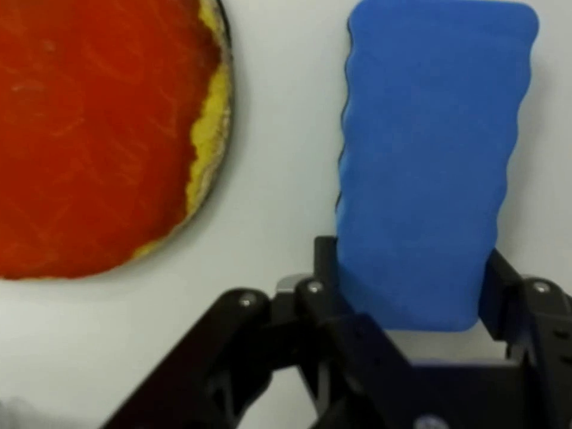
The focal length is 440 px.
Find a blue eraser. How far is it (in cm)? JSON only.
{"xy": [429, 160], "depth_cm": 13.7}
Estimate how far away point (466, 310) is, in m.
0.152
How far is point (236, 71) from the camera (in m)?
0.144
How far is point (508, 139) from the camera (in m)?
0.134
